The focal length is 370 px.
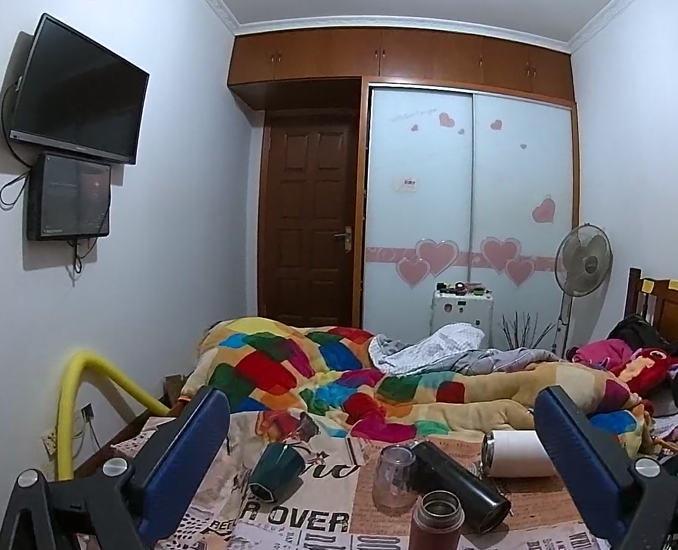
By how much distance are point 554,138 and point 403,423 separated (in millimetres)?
2288

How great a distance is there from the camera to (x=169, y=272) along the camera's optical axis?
193.3 centimetres

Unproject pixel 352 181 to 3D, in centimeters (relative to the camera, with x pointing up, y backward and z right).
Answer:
(77.9, -297.3, 9.9)

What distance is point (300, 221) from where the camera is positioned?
3079 mm

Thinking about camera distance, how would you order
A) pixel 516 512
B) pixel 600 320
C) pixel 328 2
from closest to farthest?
1. pixel 516 512
2. pixel 600 320
3. pixel 328 2

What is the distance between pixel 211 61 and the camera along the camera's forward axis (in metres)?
2.064

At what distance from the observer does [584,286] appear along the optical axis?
68.29 inches

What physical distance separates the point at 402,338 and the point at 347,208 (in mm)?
1186

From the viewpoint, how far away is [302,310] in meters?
3.165

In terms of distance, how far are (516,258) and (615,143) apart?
104.2cm

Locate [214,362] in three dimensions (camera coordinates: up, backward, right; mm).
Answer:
(-258, -1038, -379)

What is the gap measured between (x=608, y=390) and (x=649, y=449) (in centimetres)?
28.3

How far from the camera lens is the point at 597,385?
777mm

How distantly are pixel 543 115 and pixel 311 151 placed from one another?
188.2cm

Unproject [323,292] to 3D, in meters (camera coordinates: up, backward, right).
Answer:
(-0.145, -3.116, -0.132)

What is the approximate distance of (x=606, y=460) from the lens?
0.068m

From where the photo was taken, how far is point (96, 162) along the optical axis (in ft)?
3.800

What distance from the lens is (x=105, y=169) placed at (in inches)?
47.68

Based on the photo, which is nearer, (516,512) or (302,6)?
(516,512)

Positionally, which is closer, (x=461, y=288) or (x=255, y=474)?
(x=255, y=474)

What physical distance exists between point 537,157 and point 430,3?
51.24 inches

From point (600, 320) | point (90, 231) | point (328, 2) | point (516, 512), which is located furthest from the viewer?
point (328, 2)

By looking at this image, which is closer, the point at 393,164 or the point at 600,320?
the point at 600,320
